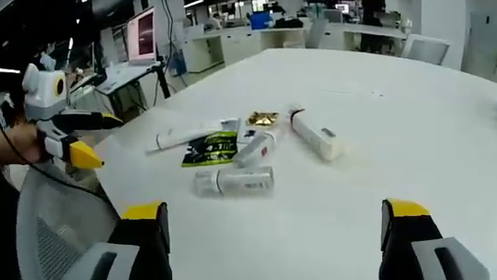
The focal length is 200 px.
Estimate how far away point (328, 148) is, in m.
0.31
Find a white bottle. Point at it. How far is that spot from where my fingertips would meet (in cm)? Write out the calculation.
Where the fingertips would meet: pixel (290, 197), depth: about 12.8 cm
White bottle: pixel (323, 140), depth: about 31.8 cm
Forward = object depth - fingertip depth = 31.8 - 12.8 = 19.0 cm
Right of the fingertips: about 7.1 cm
Down from the fingertips: about -1.7 cm
Total distance = sqrt(forward^2 + right^2 + down^2) = sqrt(19.0^2 + 7.1^2 + (-1.7)^2) = 20.4 cm
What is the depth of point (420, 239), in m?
0.05
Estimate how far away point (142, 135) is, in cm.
46.3
